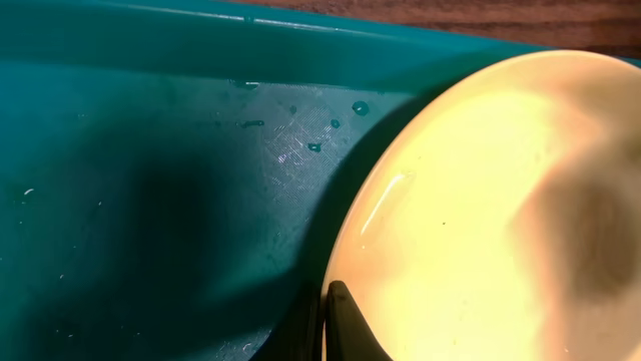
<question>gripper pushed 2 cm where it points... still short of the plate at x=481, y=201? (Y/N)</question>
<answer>Y</answer>
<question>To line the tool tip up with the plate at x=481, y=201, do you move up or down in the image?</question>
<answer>Up</answer>
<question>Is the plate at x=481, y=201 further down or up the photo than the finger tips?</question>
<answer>Up</answer>
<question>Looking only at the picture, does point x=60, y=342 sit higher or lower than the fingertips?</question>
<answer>Lower</answer>
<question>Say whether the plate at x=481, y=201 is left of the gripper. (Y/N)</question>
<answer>N</answer>
